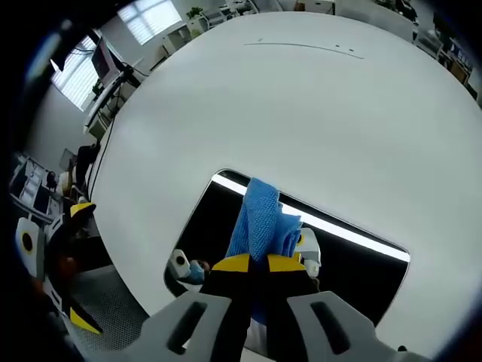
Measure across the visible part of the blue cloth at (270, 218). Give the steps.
True size ≈ 4.9 cm
Endpoints: (257, 261), (279, 192)
Size in the image = √((279 − 257)² + (261 − 192)²) = 72 px
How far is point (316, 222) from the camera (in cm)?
12.6
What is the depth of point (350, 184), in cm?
13.3
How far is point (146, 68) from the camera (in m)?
2.448
